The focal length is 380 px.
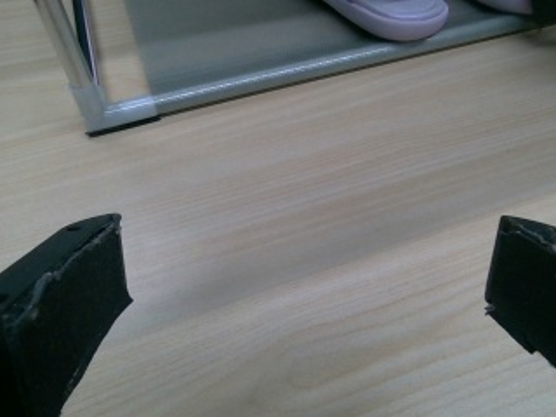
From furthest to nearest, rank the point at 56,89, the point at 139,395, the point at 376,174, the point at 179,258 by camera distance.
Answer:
the point at 56,89
the point at 376,174
the point at 179,258
the point at 139,395

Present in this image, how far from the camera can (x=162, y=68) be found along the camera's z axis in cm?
21.8

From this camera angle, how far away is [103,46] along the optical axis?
234 millimetres

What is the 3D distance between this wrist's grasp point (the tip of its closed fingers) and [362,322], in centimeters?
5.1

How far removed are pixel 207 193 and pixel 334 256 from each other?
0.209 ft

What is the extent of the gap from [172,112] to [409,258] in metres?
0.140

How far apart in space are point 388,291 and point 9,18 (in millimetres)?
295

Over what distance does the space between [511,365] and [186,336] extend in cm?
11.6

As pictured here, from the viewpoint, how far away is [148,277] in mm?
149

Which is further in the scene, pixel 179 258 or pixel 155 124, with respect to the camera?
pixel 155 124

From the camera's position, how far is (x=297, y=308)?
144 mm

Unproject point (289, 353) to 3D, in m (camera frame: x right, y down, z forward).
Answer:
(0.004, 0.052, 0.134)

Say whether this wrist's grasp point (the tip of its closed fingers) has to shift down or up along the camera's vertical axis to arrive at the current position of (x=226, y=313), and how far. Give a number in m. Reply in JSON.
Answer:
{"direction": "down", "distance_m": 0.032}

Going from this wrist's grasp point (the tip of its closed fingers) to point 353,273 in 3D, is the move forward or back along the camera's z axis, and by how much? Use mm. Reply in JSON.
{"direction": "forward", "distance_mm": 38}

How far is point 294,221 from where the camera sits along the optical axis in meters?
0.165

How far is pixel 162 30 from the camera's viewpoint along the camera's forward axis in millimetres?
240

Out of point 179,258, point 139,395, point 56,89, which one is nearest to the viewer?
point 139,395

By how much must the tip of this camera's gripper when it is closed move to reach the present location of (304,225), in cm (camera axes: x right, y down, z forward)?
(0.4, 0.0, 5.1)

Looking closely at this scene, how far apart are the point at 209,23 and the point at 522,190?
206 mm

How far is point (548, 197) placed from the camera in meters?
0.176

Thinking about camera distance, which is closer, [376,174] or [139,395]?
[139,395]

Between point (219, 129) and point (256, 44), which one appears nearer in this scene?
point (219, 129)

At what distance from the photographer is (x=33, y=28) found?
0.244m

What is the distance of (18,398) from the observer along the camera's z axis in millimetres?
59

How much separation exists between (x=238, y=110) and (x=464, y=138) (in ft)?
0.391

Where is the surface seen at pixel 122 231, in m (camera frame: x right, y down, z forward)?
(-0.067, 0.010, 0.160)

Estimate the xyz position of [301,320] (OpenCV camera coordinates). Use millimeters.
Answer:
(9, 42, 141)
